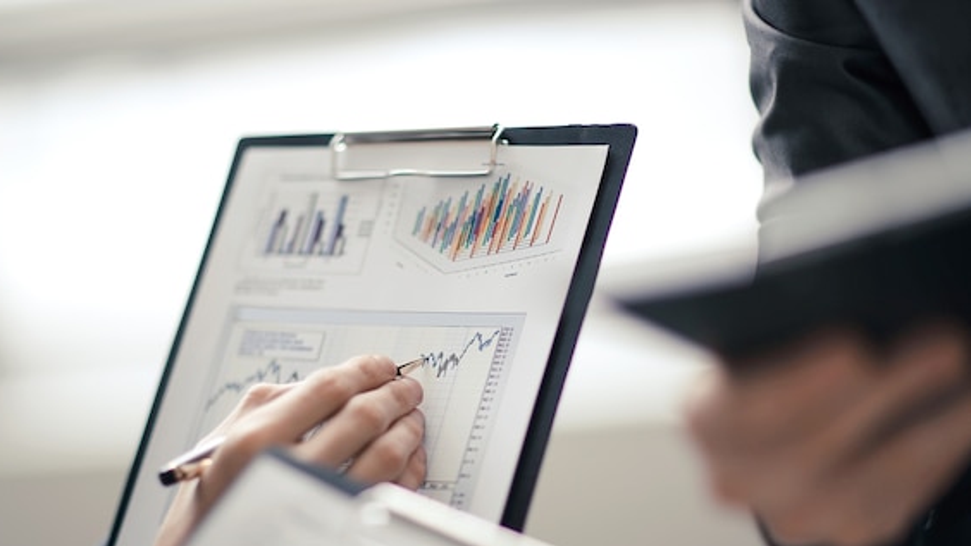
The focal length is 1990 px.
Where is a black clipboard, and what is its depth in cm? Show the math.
Pixel: (333, 233)
Edge pixels: (157, 393), (632, 145)
Span in the image = sqrt((632 - 157)^2 + (393 - 145)^2) = 536 px
True span: about 32.0 cm
Distance = focal length * true span / span in the image = 1990 * 32.0 / 536 = 118.8 cm
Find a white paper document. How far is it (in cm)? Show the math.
Pixel: (379, 300)
Edge pixels: (159, 397), (589, 221)
Span in the image = sqrt((589 - 159)^2 + (397 - 221)^2) = 465 px
True span: about 26.9 cm
Distance = focal length * true span / span in the image = 1990 * 26.9 / 465 = 115.1 cm
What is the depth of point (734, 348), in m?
0.802
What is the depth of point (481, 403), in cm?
107.6
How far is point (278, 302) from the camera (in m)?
1.207
